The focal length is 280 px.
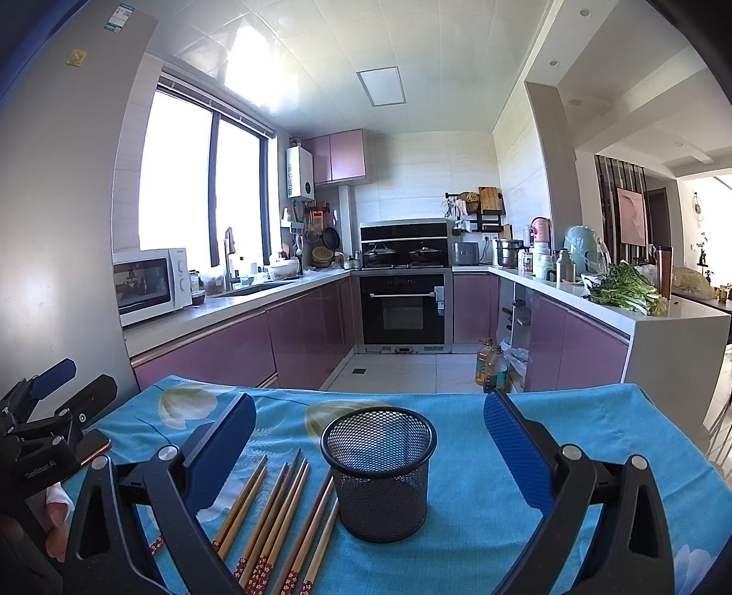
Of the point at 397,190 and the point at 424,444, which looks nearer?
the point at 424,444

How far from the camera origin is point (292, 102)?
1872mm

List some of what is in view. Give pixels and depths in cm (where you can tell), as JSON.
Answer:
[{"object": "oven", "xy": [403, 306], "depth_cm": 248.1}, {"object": "mesh cup", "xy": [379, 476]}, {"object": "chopsticks", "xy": [282, 518], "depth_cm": 19.3}]

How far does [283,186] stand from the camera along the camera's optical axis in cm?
242.6

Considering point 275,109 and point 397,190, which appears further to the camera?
point 397,190

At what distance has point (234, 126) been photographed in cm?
183.7

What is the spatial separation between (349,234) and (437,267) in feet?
3.534

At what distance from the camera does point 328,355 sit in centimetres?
200.7

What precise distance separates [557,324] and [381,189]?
7.895 ft

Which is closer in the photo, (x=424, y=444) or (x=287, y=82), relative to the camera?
(x=424, y=444)

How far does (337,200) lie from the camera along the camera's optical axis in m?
2.960

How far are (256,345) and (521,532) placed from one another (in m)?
1.152

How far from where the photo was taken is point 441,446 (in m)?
0.290

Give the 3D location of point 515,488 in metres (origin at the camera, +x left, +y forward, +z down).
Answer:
(-0.149, 0.202, 0.187)

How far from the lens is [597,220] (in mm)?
2334

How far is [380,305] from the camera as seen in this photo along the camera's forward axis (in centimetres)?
252.5

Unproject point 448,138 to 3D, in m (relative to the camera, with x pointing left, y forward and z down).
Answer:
(-0.889, 2.619, -1.749)

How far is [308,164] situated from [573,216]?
2414mm
